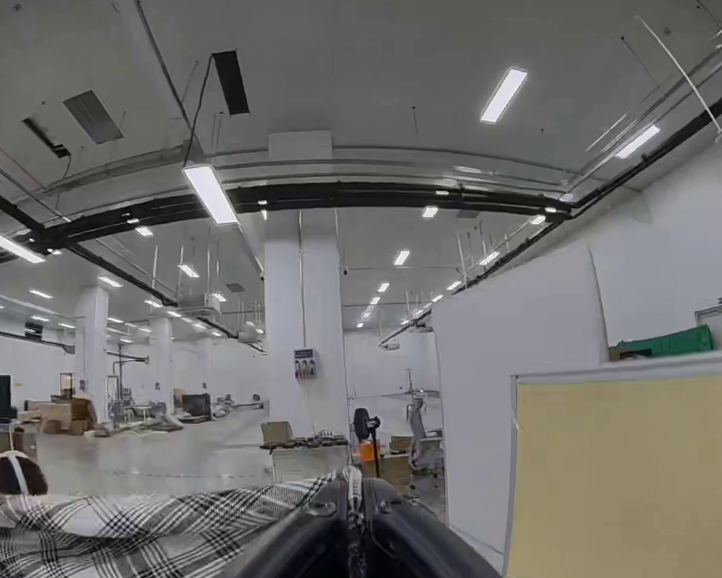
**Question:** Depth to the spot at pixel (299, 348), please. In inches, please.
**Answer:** 161.5in

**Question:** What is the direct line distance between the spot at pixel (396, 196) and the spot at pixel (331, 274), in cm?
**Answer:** 133.8cm

